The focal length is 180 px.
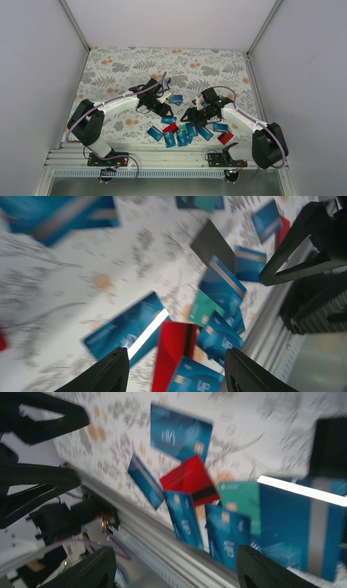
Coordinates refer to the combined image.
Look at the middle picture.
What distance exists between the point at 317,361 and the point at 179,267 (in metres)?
0.454

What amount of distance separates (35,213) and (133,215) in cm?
8.1

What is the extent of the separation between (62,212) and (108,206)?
0.040 m

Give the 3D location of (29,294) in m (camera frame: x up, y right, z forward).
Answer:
(-0.001, -0.112, 0.135)

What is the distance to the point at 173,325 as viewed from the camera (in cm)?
20.6

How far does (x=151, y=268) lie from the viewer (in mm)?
191

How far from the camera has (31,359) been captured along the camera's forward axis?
13.7cm

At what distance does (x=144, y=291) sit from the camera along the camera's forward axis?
187 millimetres

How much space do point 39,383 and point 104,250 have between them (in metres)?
0.122

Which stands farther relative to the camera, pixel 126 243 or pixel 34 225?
pixel 126 243

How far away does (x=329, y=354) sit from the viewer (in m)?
0.468

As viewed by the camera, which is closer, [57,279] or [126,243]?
[57,279]

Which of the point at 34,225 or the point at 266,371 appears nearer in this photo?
the point at 266,371

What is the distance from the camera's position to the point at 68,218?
149mm

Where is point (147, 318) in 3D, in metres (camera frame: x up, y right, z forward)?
(-0.026, -0.029, 0.189)

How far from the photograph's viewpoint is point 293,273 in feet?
0.554

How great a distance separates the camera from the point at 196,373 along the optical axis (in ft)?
0.740
